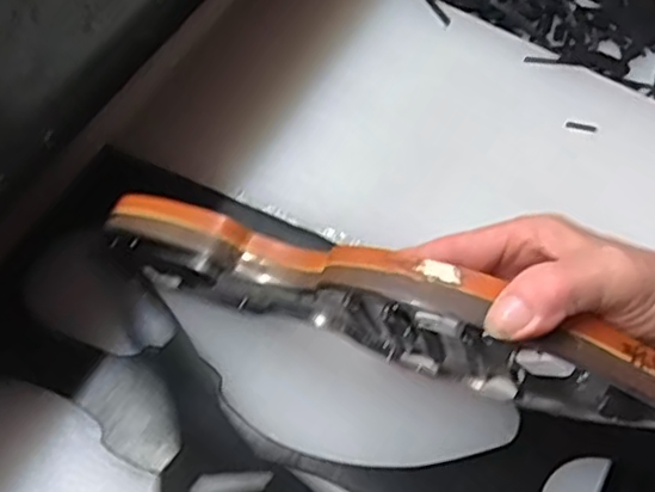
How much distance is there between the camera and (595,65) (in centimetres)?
60.2

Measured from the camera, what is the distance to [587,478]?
405 mm

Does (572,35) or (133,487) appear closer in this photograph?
(133,487)

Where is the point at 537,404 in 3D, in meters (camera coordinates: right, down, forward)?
(0.105, 0.079, 0.384)

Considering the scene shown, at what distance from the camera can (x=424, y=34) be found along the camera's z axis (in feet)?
1.955

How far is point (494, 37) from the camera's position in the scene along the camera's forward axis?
600 mm

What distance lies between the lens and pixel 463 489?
0.396 metres

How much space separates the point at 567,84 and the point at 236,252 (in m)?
0.324

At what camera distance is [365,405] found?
44.1cm

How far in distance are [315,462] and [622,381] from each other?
163 millimetres

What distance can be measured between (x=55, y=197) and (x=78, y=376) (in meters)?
0.123

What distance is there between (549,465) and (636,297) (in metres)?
0.137

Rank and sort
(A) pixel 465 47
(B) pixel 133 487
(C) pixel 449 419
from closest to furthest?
(B) pixel 133 487 < (C) pixel 449 419 < (A) pixel 465 47

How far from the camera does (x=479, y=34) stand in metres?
0.601

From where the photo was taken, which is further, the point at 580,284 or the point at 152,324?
the point at 152,324

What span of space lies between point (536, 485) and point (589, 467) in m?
0.033

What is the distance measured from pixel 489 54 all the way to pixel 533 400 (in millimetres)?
308

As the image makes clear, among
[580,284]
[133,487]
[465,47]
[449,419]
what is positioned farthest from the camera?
[465,47]

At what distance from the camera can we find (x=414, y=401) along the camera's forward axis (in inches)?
17.16

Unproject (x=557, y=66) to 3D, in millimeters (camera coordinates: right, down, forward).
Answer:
(175, -136, 580)

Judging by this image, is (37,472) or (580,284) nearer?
(580,284)

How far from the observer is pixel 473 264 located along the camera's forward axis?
1.203 feet

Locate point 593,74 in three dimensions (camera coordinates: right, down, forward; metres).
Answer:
(0.201, -0.129, 0.576)
